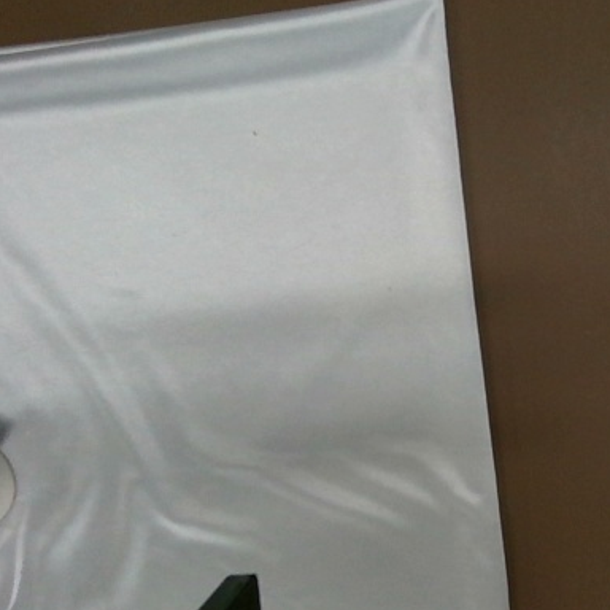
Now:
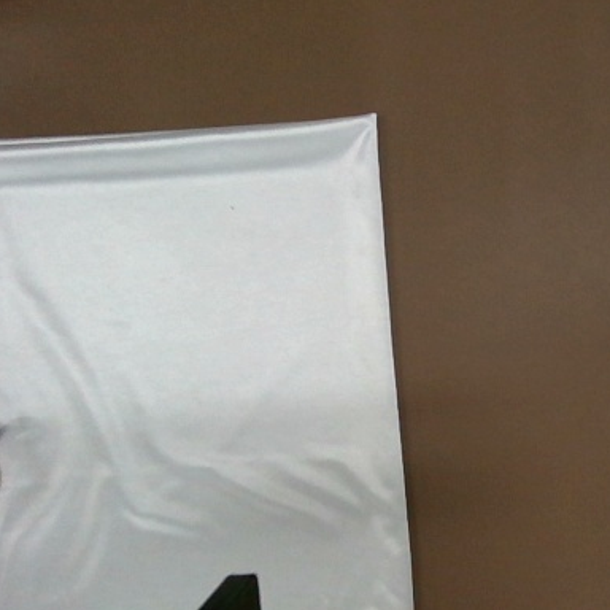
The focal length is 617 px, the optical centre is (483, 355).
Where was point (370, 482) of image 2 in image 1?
[454, 482]
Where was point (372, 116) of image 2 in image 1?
out of view
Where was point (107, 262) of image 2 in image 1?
[104, 215]
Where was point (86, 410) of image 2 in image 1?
[102, 400]
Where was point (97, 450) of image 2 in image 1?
[120, 447]
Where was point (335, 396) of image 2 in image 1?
[405, 377]
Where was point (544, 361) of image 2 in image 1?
out of view
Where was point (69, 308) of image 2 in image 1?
[65, 276]
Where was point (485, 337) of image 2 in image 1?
[599, 296]
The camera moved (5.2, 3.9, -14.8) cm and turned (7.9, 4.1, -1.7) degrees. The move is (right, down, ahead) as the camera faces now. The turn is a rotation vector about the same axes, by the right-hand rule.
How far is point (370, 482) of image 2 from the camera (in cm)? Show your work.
In image 1: (454, 482)
Lens distortion: small
Corrected for the turn = (454, 482) rotated by (-7.9, -4.1, 1.7) degrees = (402, 573)
Shift in y = 573 - 482 = 91 px
Pixels from centre = 573 - 355 = 218 px
Depth = (focal length * move down - pixels from centre * move ahead) / shift = (617 * 3.9 - 218 * (-14.8)) / 91 = (2406.3 - (-3226.4)) / 91 = 5632.7 / 91 = 61.9 cm
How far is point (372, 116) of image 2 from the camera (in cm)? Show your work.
In image 1: out of view, so can't triangulate
Depth ≈ 59.3 cm
